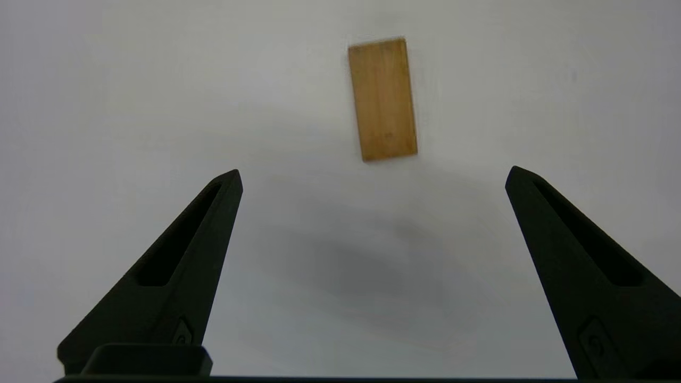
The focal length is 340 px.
> What distance separates the spot at pixel (646,158) from the camera?
1: 8.9 inches
2: 5.8 inches
1
> How far is the spot at pixel (576,102) from me, looking through this camera?
1: 14.9 inches
2: 8.7 inches
3: 5.1 inches
2
> what depth is the spot at pixel (59,100) at
1: 8.8 inches
2: 18.5 inches
3: 4.2 inches
1
> Quick one: depth of the spot at pixel (550,242)?
1: 3.8 inches
2: 7.6 inches
1
> How much distance separates the camera from the spot at pixel (491,143)?
1: 8.9 inches
2: 18.0 inches
1
